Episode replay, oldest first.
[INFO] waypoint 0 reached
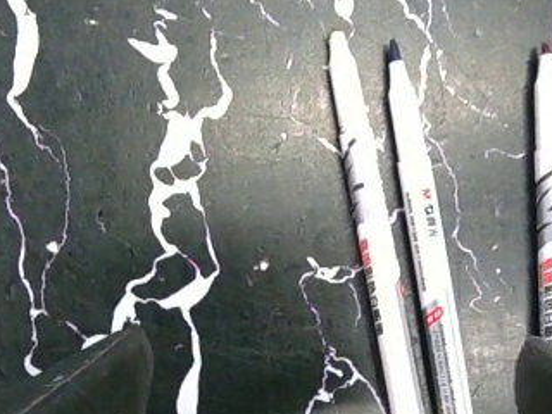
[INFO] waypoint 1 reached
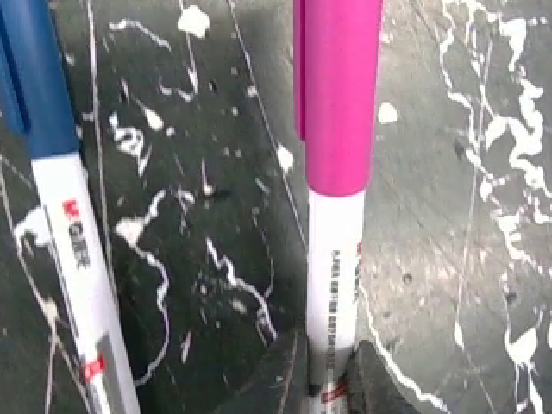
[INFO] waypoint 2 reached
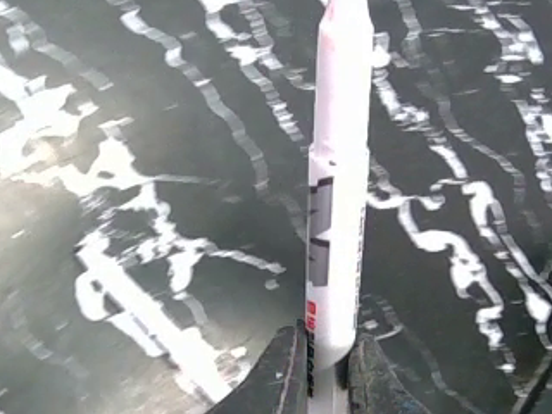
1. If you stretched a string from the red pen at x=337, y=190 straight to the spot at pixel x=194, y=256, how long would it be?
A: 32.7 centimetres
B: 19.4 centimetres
B: 19.4 centimetres
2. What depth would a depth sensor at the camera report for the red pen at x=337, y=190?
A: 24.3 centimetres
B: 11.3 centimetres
B: 11.3 centimetres
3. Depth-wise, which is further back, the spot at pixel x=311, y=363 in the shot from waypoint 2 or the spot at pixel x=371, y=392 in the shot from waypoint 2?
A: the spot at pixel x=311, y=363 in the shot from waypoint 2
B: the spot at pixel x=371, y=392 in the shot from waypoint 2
A: the spot at pixel x=311, y=363 in the shot from waypoint 2
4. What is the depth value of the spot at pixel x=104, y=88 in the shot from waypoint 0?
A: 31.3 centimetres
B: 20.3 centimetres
B: 20.3 centimetres
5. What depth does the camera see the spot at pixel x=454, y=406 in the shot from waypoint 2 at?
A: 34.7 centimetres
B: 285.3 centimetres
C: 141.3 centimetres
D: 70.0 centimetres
A: 34.7 centimetres
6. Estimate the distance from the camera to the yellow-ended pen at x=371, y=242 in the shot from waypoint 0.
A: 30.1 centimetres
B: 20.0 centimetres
B: 20.0 centimetres
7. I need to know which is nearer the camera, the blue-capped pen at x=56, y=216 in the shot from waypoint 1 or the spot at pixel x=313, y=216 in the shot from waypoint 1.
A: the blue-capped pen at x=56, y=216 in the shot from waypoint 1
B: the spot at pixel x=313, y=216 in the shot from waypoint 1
B: the spot at pixel x=313, y=216 in the shot from waypoint 1
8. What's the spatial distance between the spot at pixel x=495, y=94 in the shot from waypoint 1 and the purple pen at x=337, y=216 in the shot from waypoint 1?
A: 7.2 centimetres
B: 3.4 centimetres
A: 7.2 centimetres
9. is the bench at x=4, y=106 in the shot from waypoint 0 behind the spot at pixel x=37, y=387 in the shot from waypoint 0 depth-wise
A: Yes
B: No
A: Yes
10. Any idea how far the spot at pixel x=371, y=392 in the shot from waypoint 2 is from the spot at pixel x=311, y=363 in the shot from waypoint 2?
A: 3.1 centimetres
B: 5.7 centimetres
A: 3.1 centimetres
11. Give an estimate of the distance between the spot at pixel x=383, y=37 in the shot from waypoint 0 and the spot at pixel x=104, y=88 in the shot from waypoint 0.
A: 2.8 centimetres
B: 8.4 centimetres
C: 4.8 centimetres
B: 8.4 centimetres
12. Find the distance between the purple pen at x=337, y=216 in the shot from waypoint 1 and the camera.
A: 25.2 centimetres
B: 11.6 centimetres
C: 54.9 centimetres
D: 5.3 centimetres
B: 11.6 centimetres
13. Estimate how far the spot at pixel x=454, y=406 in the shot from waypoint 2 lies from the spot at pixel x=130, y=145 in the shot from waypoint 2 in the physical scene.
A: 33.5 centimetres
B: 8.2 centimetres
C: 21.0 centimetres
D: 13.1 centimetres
C: 21.0 centimetres
